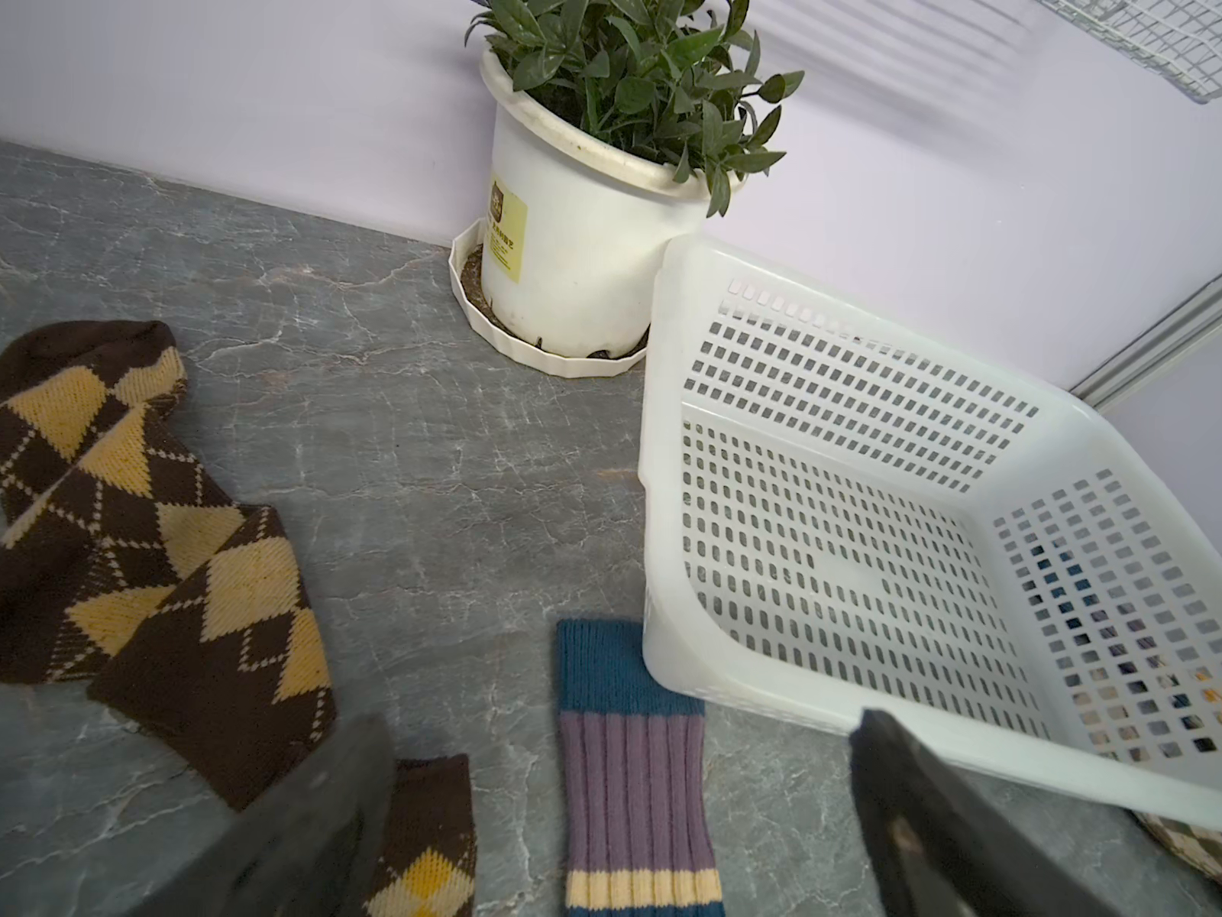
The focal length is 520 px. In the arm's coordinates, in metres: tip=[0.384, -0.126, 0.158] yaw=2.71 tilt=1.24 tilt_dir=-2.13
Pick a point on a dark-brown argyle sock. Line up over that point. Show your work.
Dark-brown argyle sock: pixel (137, 584)
Going straight down, the gripper lands at: (482, 854)
Offset right in the picture ≈ -0.147 m
Offset up in the picture ≈ 0.072 m
Picture right, in the arm's axes = (cos(yaw), sin(yaw)) = (cos(2.71), sin(2.71)) = (-0.908, 0.418)
Picture up, in the arm's axes = (-sin(yaw), cos(yaw)) = (-0.418, -0.908)
Move = offset right × picture right + offset up × picture up = -0.147 × (-0.908, 0.418) + 0.072 × (-0.418, -0.908) = (0.103, -0.127) m
Goal = tip + move = (0.384, -0.126) + (0.103, -0.127) = (0.487, -0.253) m
Distance to move = √(0.103² + (-0.127)²) = 0.164 m
Lined up before moving (within 0.02 m)? 0.164 ≥ 0.02, so no
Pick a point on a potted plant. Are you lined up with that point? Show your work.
Potted plant: pixel (631, 131)
Going straight down, the gripper lands at: (482, 854)
Offset right in the picture ≈ 0.004 m
Offset up in the picture ≈ 0.261 m
Picture right, in the arm's axes = (cos(yaw), sin(yaw)) = (cos(2.71), sin(2.71)) = (-0.908, 0.418)
Picture up, in the arm's axes = (-sin(yaw), cos(yaw)) = (-0.418, -0.908)
Move = offset right × picture right + offset up × picture up = 0.004 × (-0.908, 0.418) + 0.261 × (-0.418, -0.908) = (-0.113, -0.235) m
Goal = tip + move = (0.384, -0.126) + (-0.113, -0.235) = (0.271, -0.361) m
Distance to move = √((-0.113)² + (-0.235)²) = 0.261 m
Lined up (within 0.02 m)? 0.261 ≥ 0.02, so no
